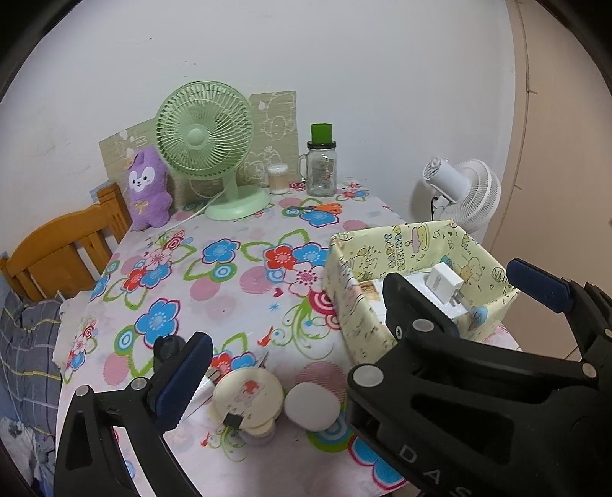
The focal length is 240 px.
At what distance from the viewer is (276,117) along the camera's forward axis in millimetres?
552

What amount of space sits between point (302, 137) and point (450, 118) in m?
0.59

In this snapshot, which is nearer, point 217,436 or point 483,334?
point 217,436

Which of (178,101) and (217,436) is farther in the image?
(178,101)

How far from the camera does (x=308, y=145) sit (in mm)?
516

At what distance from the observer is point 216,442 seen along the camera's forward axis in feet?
0.58

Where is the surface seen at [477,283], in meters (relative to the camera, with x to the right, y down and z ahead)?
(0.225, 0.022, 0.254)

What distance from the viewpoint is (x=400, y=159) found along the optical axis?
2.366 ft

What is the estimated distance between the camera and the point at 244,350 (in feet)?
0.88

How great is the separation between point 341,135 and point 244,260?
1.628 feet

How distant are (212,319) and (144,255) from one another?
288 mm

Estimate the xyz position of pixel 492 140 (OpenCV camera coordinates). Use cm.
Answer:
(85.8, -59.2, 72.1)

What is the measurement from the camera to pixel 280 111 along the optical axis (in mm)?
545

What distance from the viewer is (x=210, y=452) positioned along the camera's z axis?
168mm

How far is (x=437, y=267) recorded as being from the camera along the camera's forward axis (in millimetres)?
299

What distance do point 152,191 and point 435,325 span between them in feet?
2.11

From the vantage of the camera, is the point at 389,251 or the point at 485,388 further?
the point at 389,251
